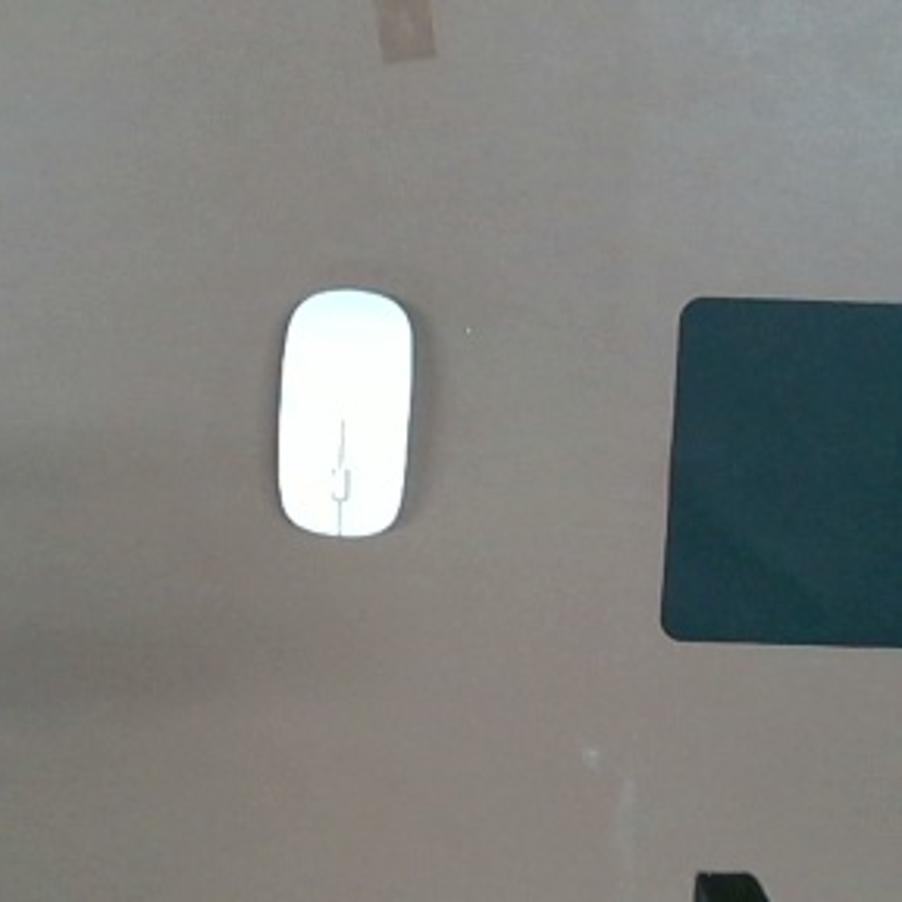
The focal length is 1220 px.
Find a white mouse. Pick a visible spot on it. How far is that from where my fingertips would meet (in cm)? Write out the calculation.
Where the fingertips would meet: at (340, 898), depth ≈ 16.4 cm
White mouse: at (349, 355), depth ≈ 54.1 cm
Forward = object depth − fingertip depth = 54.1 − 16.4 = 37.7 cm
Right of the fingertips ≈ -2.0 cm
Down from the fingertips ≈ -10.0 cm
Total distance = √(forward² + right² + down²) = √(37.7² + (-2.0)² + (-10.0)²) = 39.1 cm
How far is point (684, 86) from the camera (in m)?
0.532
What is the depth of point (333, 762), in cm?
58.9
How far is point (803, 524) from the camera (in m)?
0.564
